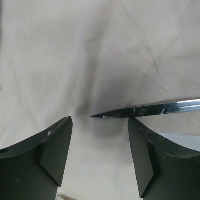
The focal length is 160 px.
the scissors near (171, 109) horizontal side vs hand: right
